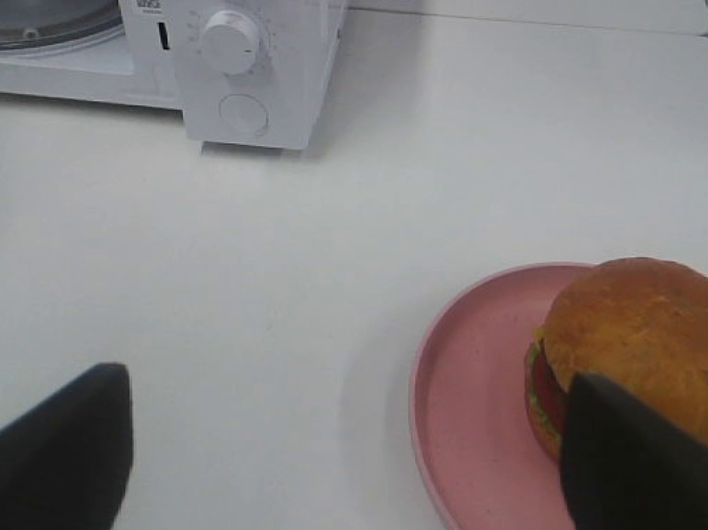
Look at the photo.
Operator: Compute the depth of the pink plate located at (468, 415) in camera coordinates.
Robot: 15.2 in or so.
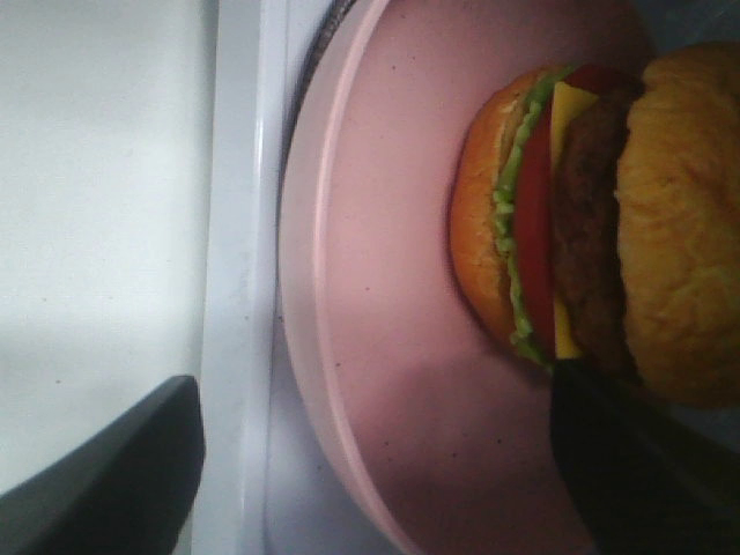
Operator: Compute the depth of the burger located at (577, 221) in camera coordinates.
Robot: 5.8 in or so.
